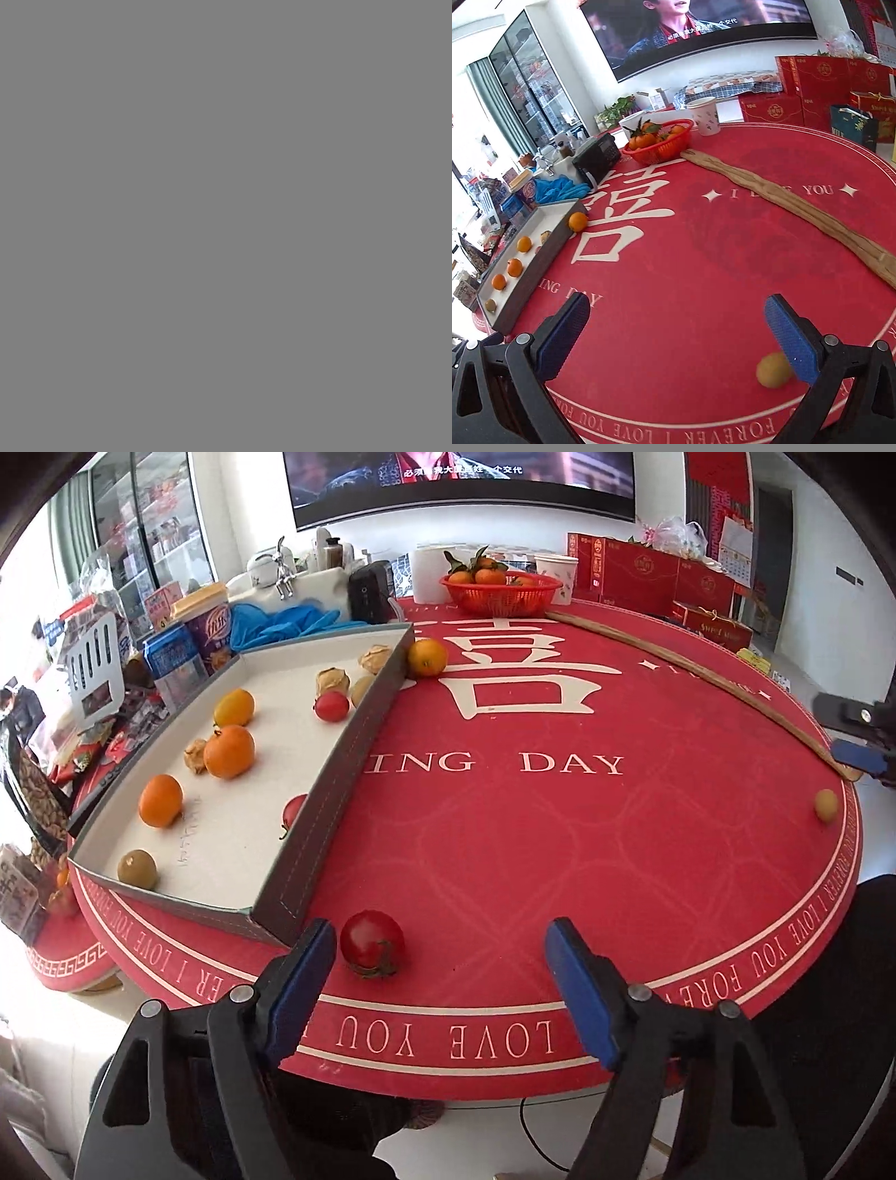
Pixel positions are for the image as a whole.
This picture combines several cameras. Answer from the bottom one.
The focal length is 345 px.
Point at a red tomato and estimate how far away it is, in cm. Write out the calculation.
Position in the image: (373, 942)
Opposite edges: (367, 909), (376, 977)
Apparent span = √((376 − 367)² + (977 − 909)²) = 69 px
True span ≈ 2.4 cm
Depth = focal length × true span ÷ apparent span = 345 × 2.4 ÷ 69 = 12.0 cm
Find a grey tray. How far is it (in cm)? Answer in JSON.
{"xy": [331, 766], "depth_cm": 15.2}
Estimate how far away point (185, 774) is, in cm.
22.0
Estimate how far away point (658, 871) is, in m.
0.137
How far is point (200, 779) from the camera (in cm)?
21.0
